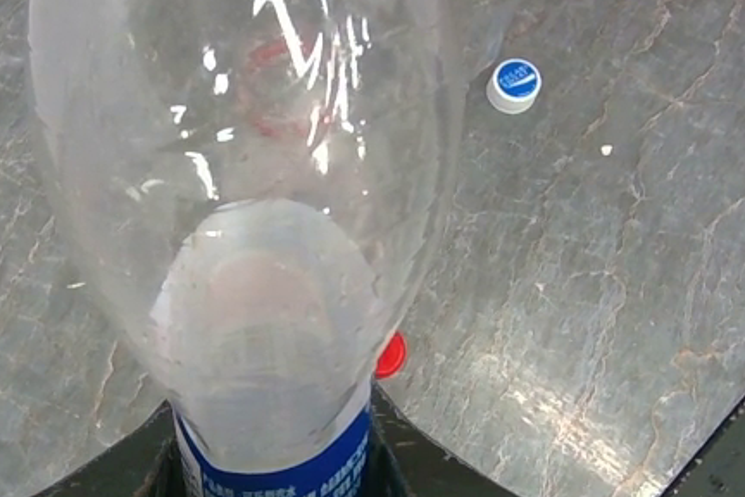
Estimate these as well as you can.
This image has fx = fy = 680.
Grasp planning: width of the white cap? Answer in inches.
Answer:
1.2
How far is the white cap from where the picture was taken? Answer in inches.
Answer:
16.2
